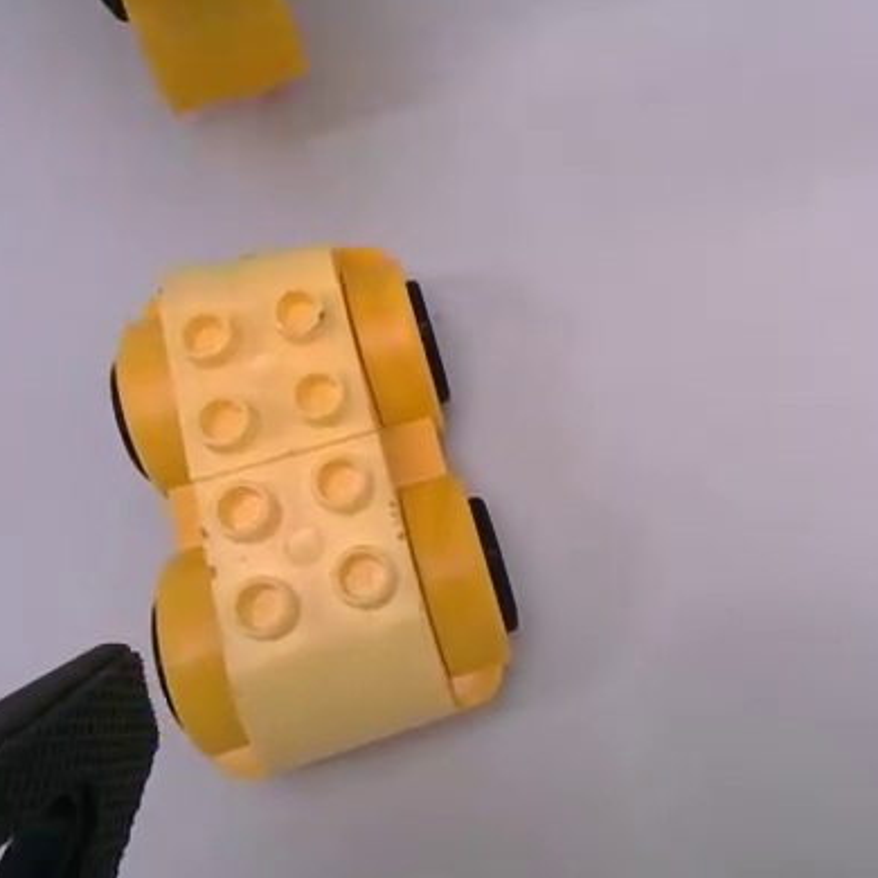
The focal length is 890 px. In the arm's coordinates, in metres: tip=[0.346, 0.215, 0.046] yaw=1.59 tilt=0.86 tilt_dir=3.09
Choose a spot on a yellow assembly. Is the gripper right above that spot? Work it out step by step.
Yellow assembly: at (334, 613)
Spot straight below the gripper: (540, 713)
Offset right in the image: about -0.035 m
Offset up in the image: about 0.014 m
Image right, in the arm's axes = (cos(yaw), sin(yaw)) = (cos(1.59), sin(1.59)) = (-0.019, 1.000)
Image up, in the arm's axes = (-sin(yaw), cos(yaw)) = (-1.000, -0.019)
Move = offset right * image right + offset up * image up = -0.035 * (-0.019, 1.000) + 0.014 * (-1.000, -0.019) = (-0.013, -0.035) m
Goal = tip + move = (0.346, 0.215) + (-0.013, -0.035) = (0.333, 0.180) m
Distance to move = sqrt((-0.013)^2 + (-0.035)^2) = 0.037 m
Lined up (within 0.02 m)? 0.037 >= 0.02, so no
